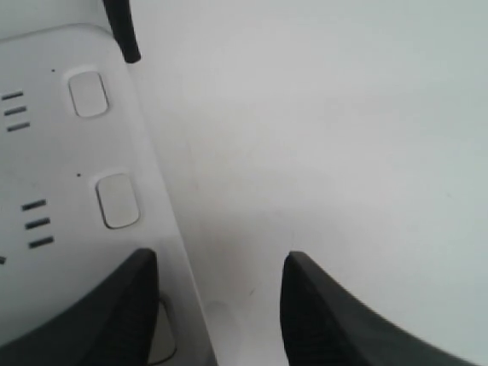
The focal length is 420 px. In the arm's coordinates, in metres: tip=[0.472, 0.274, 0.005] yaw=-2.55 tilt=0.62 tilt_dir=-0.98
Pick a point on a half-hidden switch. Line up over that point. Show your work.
Half-hidden switch: at (164, 337)
Going straight down, the gripper lands at: (216, 303)
Error right in the image ≈ -0.016 m
Error up in the image ≈ -0.009 m
Image right, in the arm's axes = (cos(yaw), sin(yaw)) = (cos(-2.55), sin(-2.55)) = (-0.830, -0.558)
Image up, in the arm's axes = (-sin(yaw), cos(yaw)) = (0.558, -0.830)
Move = error right × image right + error up × image up = -0.016 × (-0.830, -0.558) + (-0.009) × (0.558, -0.830) = (0.008, 0.016) m
Target = tip + move = (0.472, 0.274) + (0.008, 0.016) = (0.480, 0.290) m
Distance to move = √(0.008² + 0.016²) = 0.018 m
Lined up to begin with (within 0.02 m)? 0.018 < 0.02, so yes
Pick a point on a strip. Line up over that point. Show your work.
Strip: at (44, 171)
Going straight down, the gripper lands at: (216, 303)
Error right in the image ≈ -0.053 m
Error up in the image ≈ 0.038 m
Image right, in the arm's axes = (cos(yaw), sin(yaw)) = (cos(-2.55), sin(-2.55)) = (-0.830, -0.558)
Image up, in the arm's axes = (-sin(yaw), cos(yaw)) = (0.558, -0.830)
Move = error right × image right + error up × image up = -0.053 × (-0.830, -0.558) + 0.038 × (0.558, -0.830) = (0.065, -0.002) m
Target = tip + move = (0.472, 0.274) + (0.065, -0.002) = (0.537, 0.272) m
Distance to move = √(0.065² + (-0.002)²) = 0.065 m
Lined up to begin with (within 0.02 m)? 0.065 ≥ 0.02, so no
